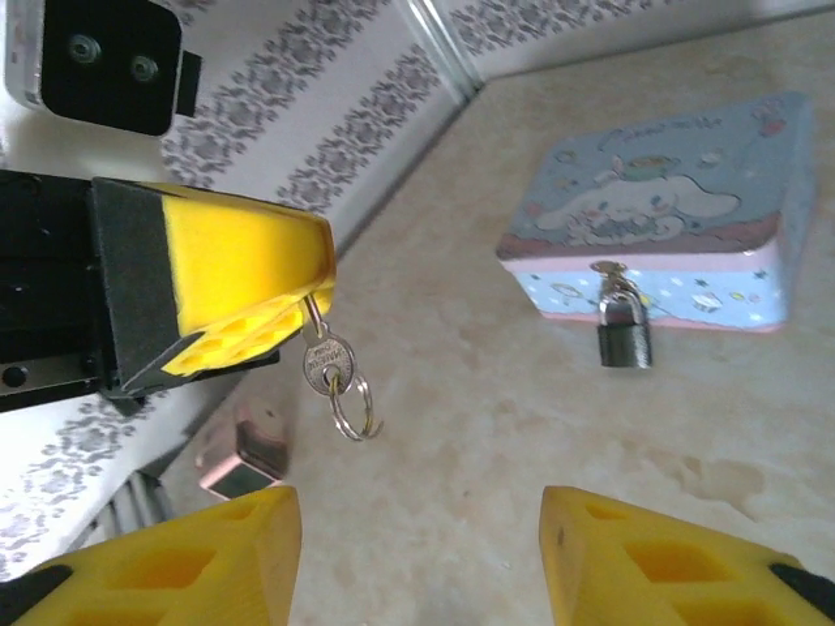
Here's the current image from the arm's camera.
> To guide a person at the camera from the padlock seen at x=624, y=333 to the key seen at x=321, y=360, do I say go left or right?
Left
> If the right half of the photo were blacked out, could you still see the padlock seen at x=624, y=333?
No
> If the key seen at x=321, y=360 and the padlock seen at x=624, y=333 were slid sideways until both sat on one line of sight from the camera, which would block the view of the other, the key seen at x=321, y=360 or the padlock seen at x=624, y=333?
The key
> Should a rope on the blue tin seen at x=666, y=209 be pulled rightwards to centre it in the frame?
No
